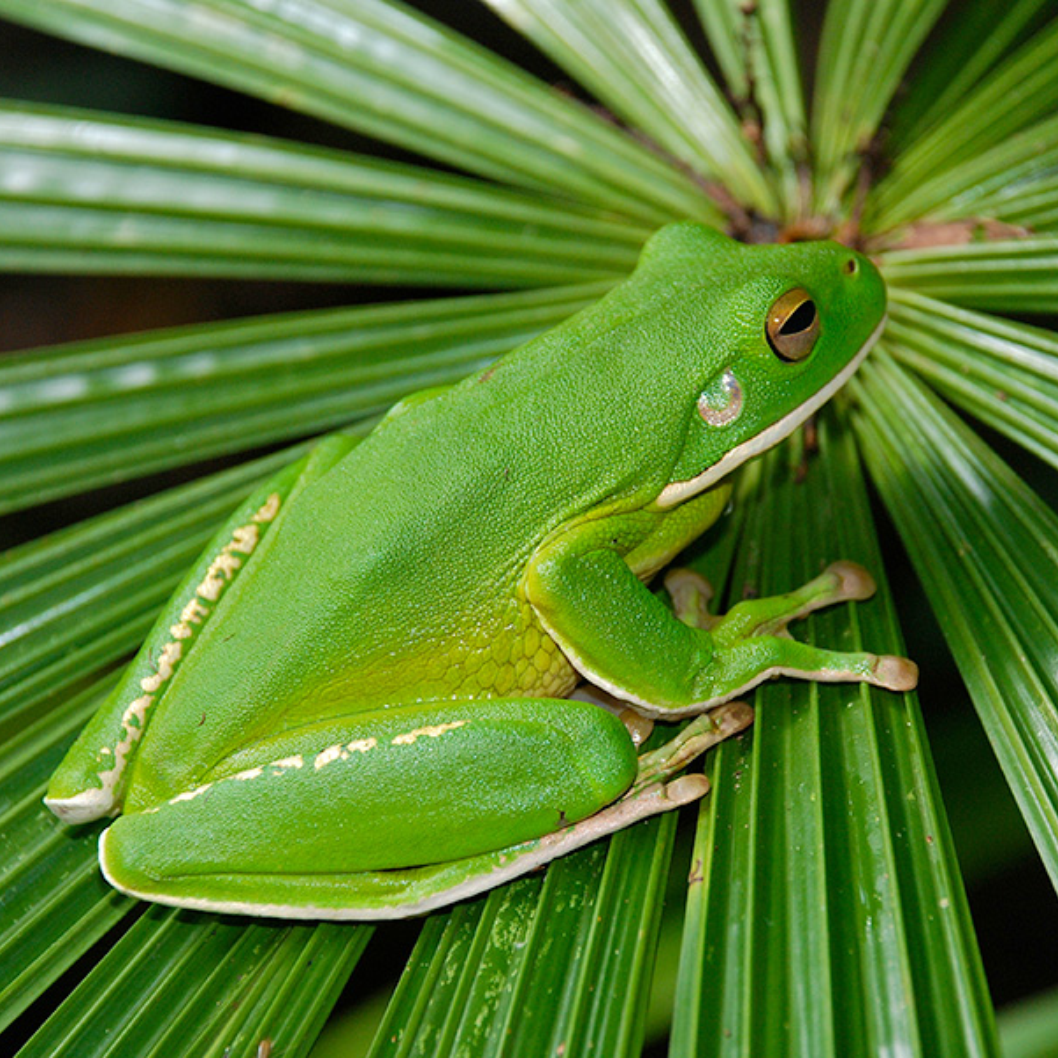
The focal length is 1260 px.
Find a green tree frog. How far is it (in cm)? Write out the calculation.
Pixel: (482, 612)
Edges: (116, 886), (883, 289)
Apparent span = √((883 − 116)² + (886 − 289)²) = 972 px
Physical span ≈ 10.5 cm
Depth = focal length × physical span ÷ apparent span = 1260 × 10.5 ÷ 972 = 13.6 cm
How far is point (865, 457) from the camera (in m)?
0.157
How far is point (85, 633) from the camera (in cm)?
14.9
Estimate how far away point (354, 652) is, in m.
0.133
